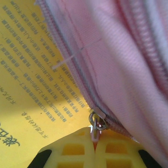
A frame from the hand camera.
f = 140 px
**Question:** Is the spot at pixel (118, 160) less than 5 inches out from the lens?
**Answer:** Yes.

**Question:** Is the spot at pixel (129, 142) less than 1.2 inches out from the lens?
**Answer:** No.

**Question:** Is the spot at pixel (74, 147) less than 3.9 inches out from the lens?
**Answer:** Yes.

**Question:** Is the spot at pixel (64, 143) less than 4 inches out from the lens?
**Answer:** Yes.

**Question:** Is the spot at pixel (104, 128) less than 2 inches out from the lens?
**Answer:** No.

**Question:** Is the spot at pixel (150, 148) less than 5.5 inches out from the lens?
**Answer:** Yes.

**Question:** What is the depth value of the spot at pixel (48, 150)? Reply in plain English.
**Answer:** Approximately 2.6 inches.

